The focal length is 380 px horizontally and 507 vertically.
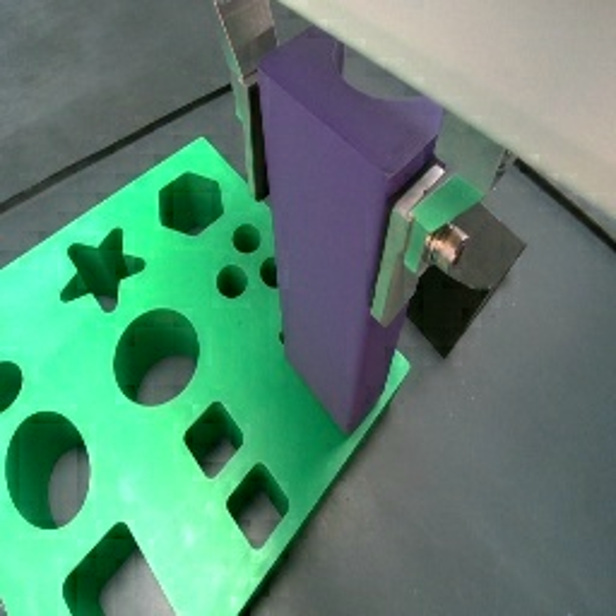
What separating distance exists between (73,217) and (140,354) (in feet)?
0.48

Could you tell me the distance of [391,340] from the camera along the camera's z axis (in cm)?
18.7

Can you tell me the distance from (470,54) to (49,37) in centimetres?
40.3

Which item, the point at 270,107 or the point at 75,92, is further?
the point at 75,92

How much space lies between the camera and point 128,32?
370 millimetres

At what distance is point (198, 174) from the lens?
309 millimetres

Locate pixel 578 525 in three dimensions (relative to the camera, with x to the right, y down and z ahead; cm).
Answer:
(20.0, 11.7, 26.9)

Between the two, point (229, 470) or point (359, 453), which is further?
point (359, 453)

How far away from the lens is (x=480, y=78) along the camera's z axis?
0.06 m

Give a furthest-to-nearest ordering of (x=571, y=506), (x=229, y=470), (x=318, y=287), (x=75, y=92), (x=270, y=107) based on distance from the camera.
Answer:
1. (x=75, y=92)
2. (x=571, y=506)
3. (x=229, y=470)
4. (x=318, y=287)
5. (x=270, y=107)

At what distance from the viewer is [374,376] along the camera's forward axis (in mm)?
199

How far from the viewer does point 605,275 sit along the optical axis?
0.38m

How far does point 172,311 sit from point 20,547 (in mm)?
124

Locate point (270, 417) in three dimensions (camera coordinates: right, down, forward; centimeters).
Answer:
(-1.8, 4.9, 23.0)

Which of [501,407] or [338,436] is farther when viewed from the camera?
[501,407]

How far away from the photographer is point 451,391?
1.000 feet

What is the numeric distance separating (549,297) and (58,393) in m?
0.41

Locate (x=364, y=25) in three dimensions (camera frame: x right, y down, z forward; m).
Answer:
(0.013, -0.044, 0.077)

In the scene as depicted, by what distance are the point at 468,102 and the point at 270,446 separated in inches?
7.30

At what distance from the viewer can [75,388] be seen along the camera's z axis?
0.23 meters

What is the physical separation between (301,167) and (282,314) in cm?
9.0

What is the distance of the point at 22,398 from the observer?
0.22 metres

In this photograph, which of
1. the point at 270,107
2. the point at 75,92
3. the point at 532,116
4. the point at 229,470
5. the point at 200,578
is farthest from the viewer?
the point at 75,92
